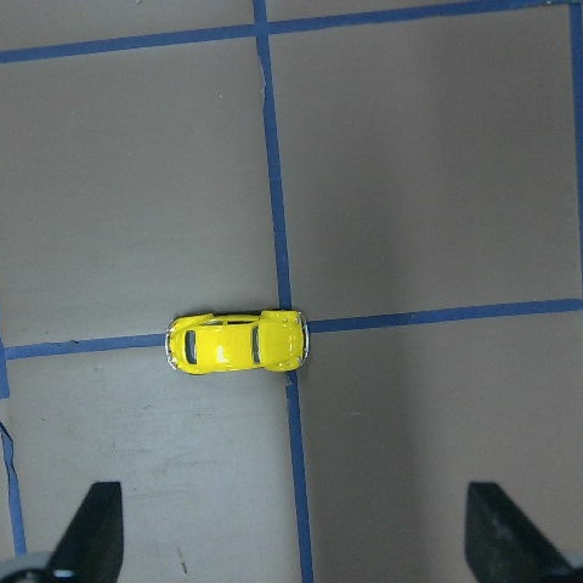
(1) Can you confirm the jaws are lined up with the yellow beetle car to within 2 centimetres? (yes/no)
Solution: No
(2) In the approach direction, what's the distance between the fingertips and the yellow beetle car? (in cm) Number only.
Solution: 26.4
